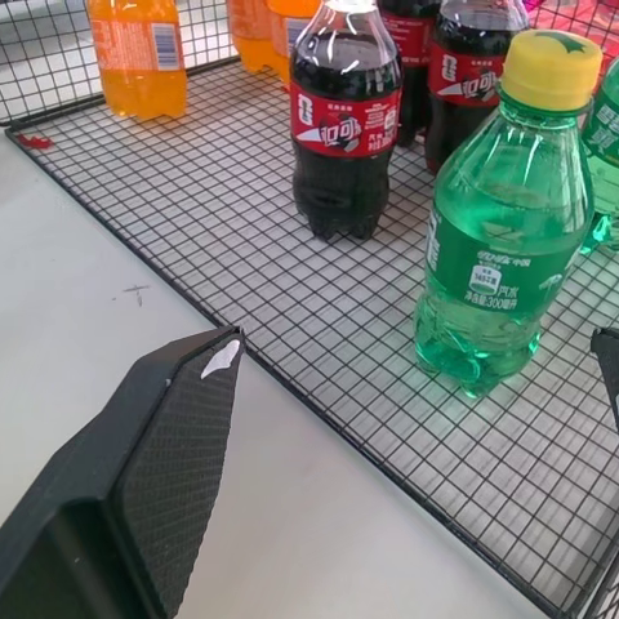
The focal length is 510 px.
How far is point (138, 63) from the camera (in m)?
0.366
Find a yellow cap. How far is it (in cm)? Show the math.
Pixel: (551, 72)
Edge pixels: (508, 59), (596, 81)
Span in pixels = √((596 - 508)² + (81 - 59)²) = 91 px
Actual span ≈ 2.8 cm
Distance from the camera = focal length × actual span / span in pixels = 510 × 2.8 / 91 = 15.7 cm
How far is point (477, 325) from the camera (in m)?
0.219
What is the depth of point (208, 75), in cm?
47.7
